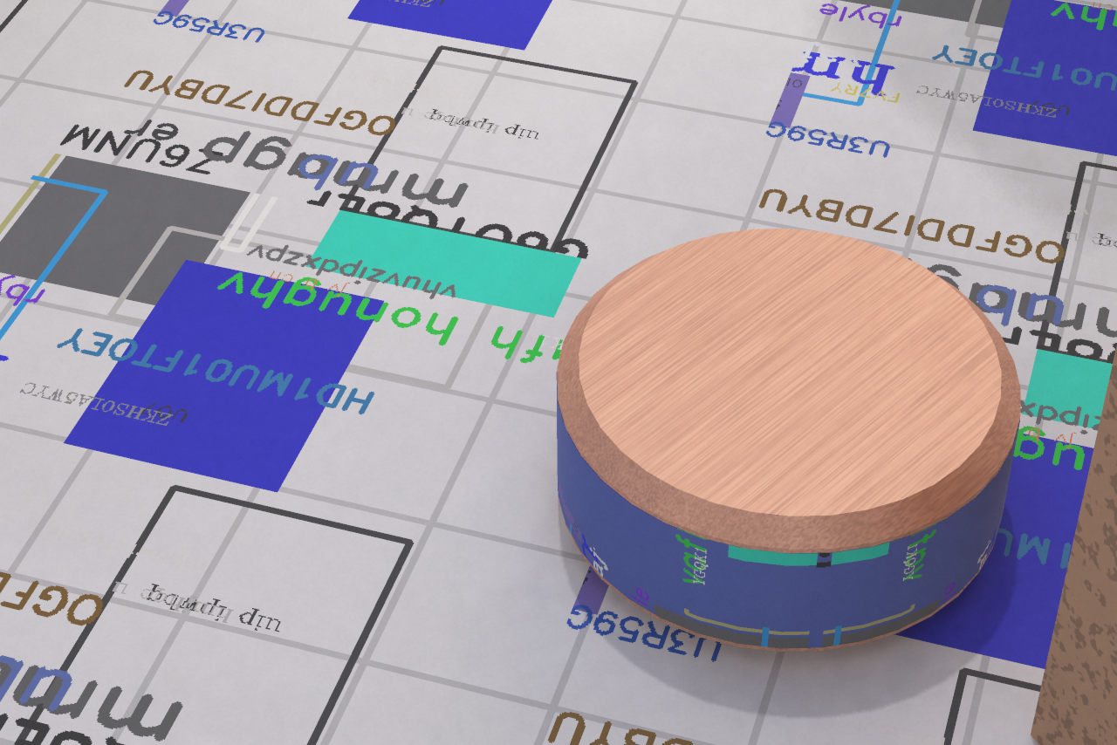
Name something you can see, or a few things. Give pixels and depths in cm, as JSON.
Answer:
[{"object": "can", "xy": [784, 439], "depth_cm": 40.0}]

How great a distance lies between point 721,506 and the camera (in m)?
0.388

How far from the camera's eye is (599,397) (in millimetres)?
408

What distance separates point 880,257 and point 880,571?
7.1 cm

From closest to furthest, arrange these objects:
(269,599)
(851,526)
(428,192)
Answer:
(851,526) → (269,599) → (428,192)

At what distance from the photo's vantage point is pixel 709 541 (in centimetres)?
38.9

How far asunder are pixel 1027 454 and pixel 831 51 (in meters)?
0.139

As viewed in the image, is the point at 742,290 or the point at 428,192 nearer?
the point at 742,290

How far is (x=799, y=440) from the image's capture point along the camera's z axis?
1.311 feet

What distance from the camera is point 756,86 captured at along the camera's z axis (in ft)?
1.757

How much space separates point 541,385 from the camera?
0.461 m

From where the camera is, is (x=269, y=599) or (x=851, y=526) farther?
(x=269, y=599)

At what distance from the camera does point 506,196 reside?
0.506 meters

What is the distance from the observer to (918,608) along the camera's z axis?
0.406m

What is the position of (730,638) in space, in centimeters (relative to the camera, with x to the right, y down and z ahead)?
(3.1, 4.7, 40.4)

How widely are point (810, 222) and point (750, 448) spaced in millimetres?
113

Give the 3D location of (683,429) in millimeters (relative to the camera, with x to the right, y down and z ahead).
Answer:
(22, 10, 402)

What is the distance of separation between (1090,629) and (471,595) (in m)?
0.115
